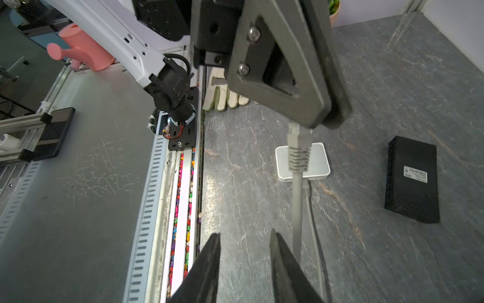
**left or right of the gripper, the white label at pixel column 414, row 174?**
Right.

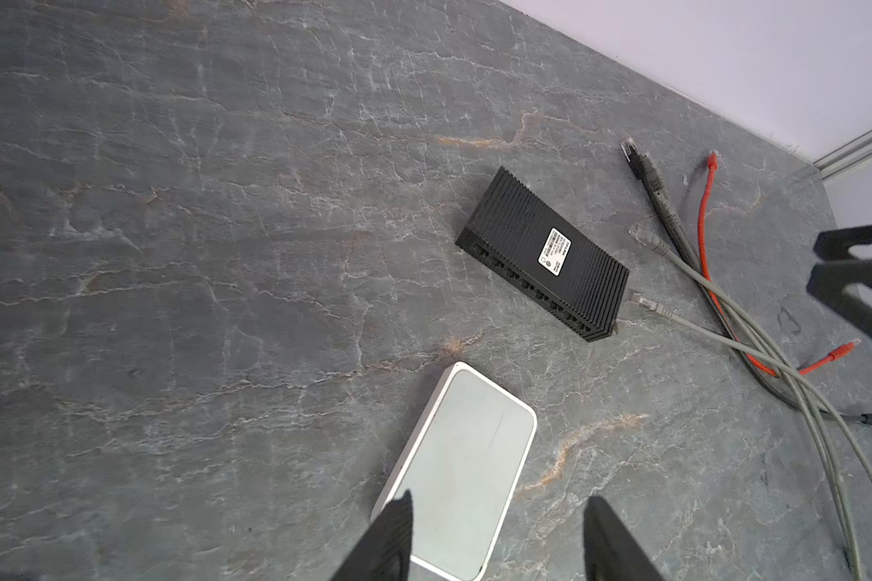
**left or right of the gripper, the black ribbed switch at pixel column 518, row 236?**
Right.

